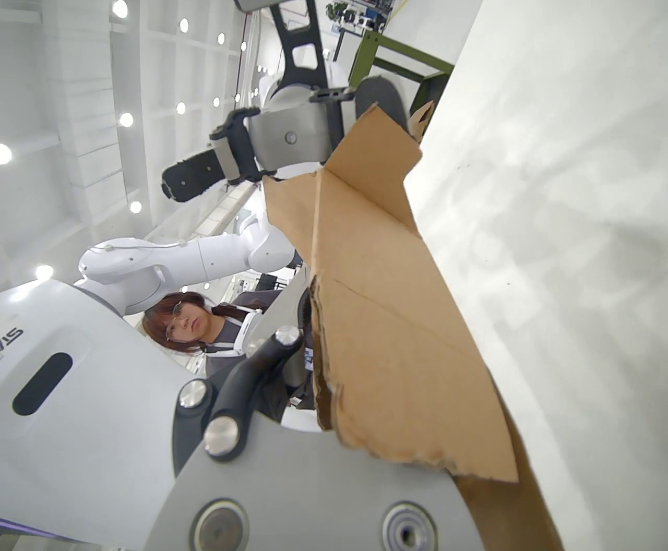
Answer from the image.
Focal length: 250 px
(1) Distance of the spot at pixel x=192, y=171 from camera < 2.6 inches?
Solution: no
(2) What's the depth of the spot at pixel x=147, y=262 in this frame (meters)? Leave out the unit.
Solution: 0.443
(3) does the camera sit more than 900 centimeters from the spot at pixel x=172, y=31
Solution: no
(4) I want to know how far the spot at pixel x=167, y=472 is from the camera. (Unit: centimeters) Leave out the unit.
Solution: 27.4
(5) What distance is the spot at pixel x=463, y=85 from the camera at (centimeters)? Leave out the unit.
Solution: 41.6
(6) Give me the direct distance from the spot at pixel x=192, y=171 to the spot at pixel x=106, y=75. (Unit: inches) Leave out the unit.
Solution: 213.2
